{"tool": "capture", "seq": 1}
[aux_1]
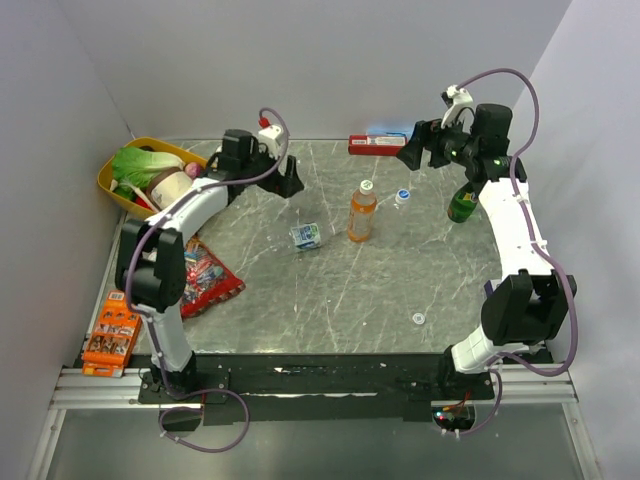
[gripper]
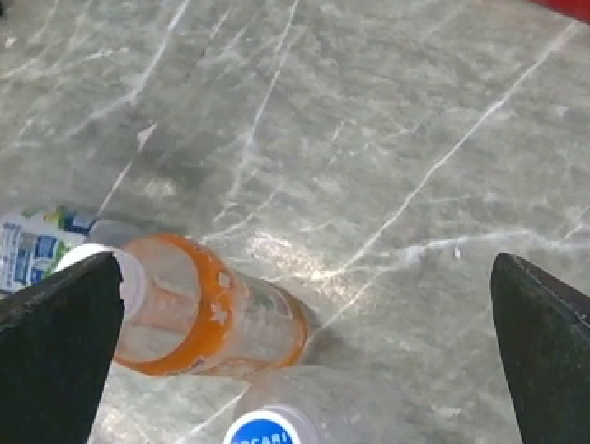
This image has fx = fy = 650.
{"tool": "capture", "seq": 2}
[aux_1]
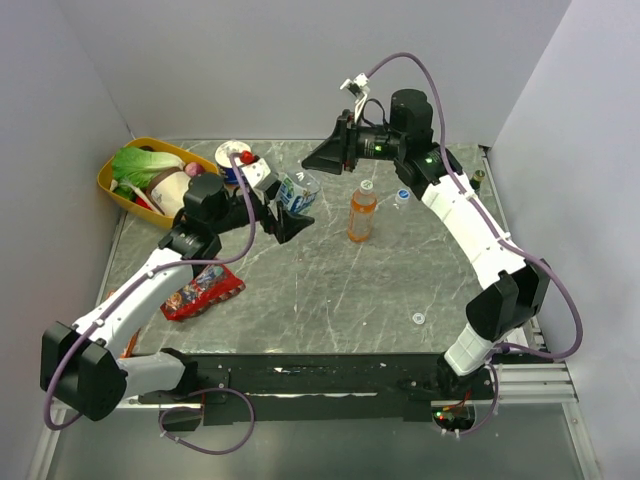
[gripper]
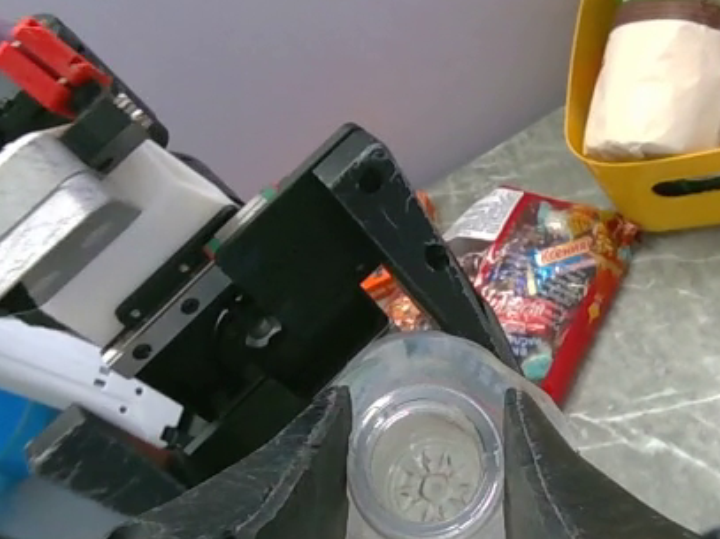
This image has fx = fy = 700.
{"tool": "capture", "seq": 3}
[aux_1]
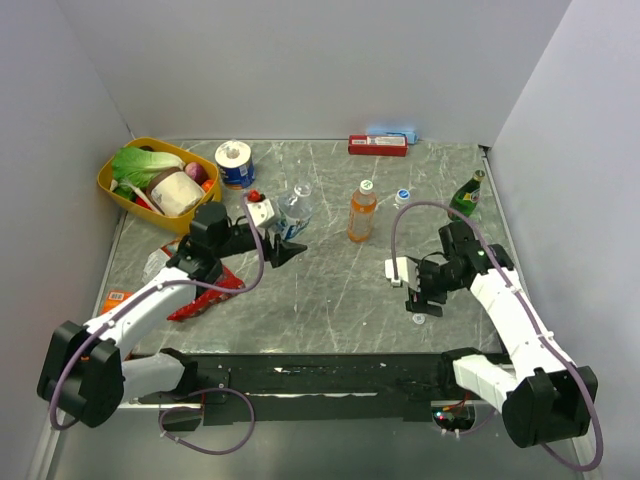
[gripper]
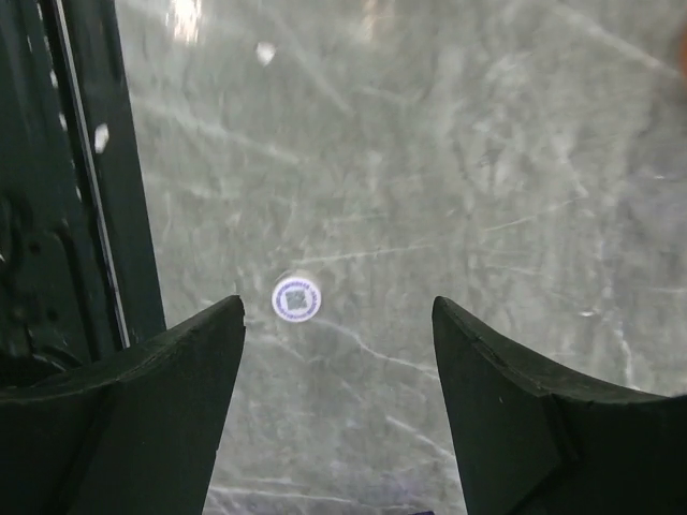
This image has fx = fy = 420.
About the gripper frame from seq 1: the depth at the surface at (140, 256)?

0.264 meters.

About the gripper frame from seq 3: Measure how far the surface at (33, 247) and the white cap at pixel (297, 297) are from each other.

0.147 meters.

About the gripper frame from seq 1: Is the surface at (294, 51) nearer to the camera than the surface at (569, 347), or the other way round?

The surface at (569, 347).

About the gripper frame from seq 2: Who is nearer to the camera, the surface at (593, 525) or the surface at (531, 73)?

The surface at (593, 525).

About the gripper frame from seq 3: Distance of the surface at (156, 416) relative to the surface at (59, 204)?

0.199 meters.

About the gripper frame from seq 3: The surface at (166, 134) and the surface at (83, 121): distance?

0.044 meters.

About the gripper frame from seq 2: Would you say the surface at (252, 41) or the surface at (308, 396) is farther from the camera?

The surface at (252, 41).

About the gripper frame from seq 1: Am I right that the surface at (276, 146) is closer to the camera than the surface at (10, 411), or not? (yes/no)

No.

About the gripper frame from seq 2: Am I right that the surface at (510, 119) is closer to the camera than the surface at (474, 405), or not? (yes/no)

No.

